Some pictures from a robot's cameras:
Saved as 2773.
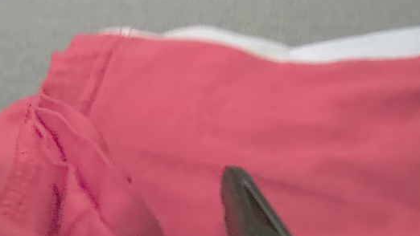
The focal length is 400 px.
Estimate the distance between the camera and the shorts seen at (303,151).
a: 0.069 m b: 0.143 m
b
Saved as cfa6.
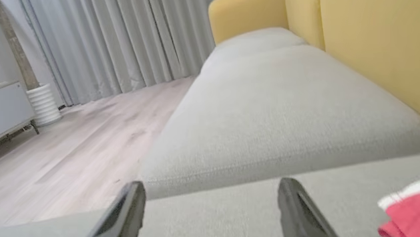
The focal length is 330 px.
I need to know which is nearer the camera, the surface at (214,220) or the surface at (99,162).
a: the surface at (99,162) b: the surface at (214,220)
b
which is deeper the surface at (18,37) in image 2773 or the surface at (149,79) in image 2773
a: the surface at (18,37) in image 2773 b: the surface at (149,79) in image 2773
a
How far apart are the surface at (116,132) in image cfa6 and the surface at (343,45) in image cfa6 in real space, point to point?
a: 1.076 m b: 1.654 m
b
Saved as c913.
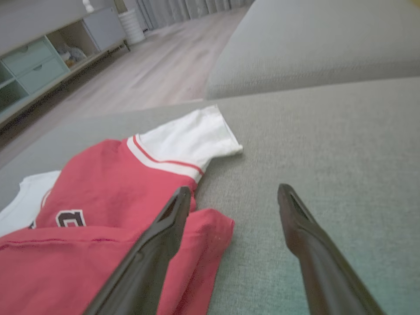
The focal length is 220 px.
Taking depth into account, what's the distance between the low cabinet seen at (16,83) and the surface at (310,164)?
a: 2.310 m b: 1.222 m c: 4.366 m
a
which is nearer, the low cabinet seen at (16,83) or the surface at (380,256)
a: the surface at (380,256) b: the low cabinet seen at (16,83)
a
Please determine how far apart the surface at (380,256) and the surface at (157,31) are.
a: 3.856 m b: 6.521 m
a
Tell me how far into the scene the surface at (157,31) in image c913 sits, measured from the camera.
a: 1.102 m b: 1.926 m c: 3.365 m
c
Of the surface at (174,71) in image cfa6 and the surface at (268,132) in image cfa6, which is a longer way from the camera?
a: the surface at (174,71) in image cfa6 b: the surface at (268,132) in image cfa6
a
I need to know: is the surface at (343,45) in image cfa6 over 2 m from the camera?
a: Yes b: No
b
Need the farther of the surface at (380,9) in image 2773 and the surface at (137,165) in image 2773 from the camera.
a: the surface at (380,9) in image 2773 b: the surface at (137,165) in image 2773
a
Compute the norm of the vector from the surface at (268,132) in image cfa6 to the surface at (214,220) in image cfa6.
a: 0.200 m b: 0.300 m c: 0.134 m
b
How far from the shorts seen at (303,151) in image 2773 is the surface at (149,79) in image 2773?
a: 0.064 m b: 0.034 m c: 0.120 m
a
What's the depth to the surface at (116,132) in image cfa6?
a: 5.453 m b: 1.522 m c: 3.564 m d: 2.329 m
d
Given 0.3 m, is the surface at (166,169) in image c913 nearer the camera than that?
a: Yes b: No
a
